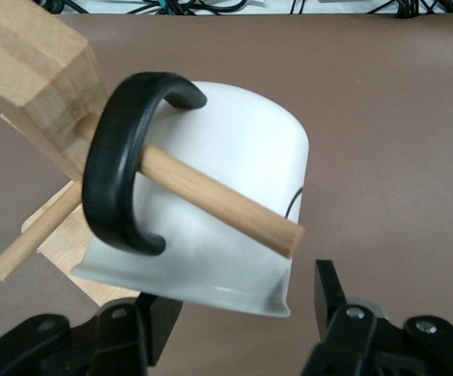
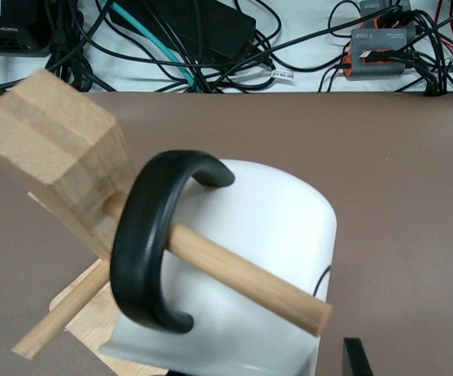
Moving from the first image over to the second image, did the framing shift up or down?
Up
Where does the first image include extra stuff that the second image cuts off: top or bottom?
Bottom
